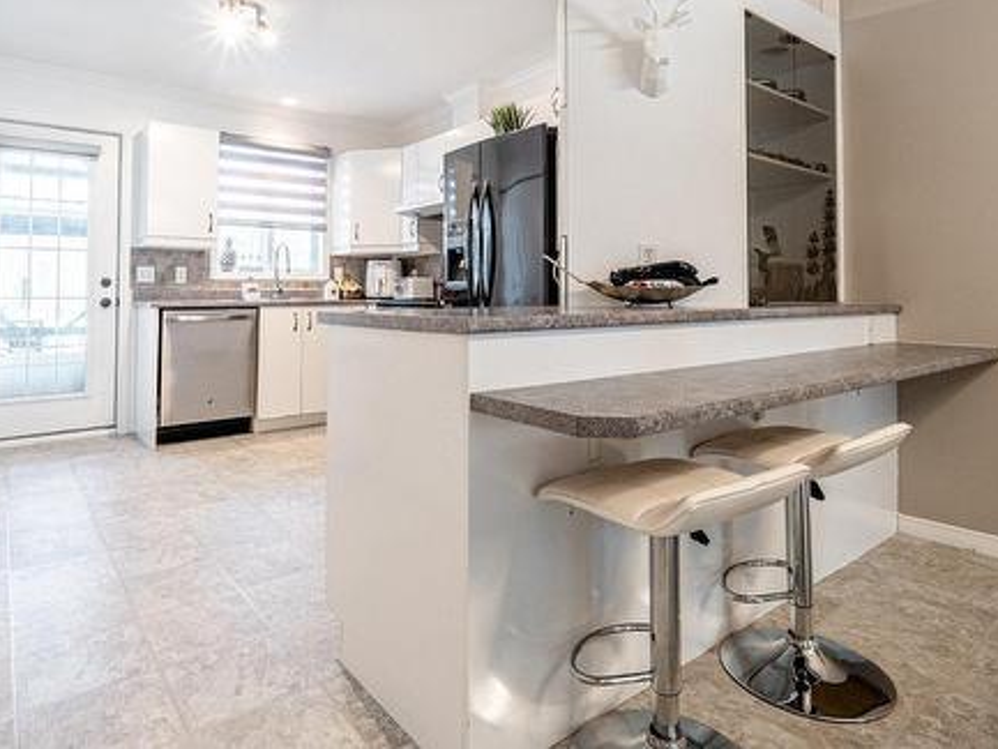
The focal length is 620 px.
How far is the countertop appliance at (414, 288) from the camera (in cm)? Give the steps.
Edge pixels: (394, 288), (435, 290)
Real size ≈ 33.9 cm
Size in the image = √((435 − 394)² + (290 − 288)²) = 41 px
Distance from the camera = focal length × real size ÷ size in the image = 620 × 33.9 ÷ 41 = 512.6 cm
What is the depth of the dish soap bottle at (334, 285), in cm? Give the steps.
Edge pixels: (335, 266), (331, 301)
Real size ≈ 29.9 cm
Size in the image = √((335 − 331)² + (301 − 266)²) = 35 px
Distance from the camera = focal length × real size ÷ size in the image = 620 × 29.9 ÷ 35 = 529.7 cm
